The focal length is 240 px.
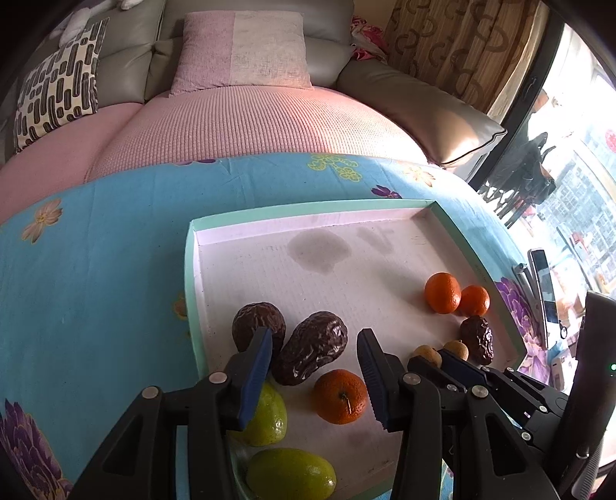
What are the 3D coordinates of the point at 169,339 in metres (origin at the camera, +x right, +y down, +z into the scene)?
(-0.105, 0.050, 0.146)

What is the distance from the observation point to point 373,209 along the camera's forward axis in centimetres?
24.8

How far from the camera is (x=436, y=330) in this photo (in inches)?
7.78

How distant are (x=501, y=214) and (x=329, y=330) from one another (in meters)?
1.480

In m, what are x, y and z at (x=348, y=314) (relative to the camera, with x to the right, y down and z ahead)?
(0.030, 0.035, 0.189)

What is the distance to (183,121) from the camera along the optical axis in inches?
12.52

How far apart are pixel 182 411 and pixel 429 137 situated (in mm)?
665

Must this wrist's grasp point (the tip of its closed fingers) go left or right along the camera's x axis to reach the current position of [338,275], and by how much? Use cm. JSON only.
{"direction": "right", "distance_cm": 2.3}

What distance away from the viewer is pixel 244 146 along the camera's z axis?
322 millimetres

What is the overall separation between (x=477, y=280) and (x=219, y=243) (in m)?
0.288

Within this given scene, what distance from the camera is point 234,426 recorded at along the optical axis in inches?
2.45

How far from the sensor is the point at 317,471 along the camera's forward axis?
9.3cm

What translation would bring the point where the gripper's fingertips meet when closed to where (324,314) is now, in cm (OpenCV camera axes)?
(0.8, -0.8, 1.7)

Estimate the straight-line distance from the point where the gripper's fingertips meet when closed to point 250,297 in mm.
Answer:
69

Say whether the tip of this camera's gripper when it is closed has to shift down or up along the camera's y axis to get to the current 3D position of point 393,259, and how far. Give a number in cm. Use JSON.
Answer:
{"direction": "up", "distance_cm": 4.8}

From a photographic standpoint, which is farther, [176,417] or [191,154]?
[191,154]

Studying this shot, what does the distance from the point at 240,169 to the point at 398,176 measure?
24.4 cm

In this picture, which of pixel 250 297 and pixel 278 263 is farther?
pixel 278 263

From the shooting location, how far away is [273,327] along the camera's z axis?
0.140 metres

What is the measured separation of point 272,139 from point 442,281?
329 millimetres

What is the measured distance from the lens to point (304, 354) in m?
0.129

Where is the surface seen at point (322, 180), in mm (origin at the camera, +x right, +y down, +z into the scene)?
(13, -116, 286)

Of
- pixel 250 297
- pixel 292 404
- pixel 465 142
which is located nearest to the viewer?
pixel 292 404

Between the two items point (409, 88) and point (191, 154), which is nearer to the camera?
point (191, 154)

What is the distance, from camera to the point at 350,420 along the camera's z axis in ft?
0.399

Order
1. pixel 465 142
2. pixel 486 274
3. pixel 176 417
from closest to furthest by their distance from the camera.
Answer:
pixel 176 417
pixel 486 274
pixel 465 142

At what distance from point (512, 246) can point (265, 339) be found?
0.487m
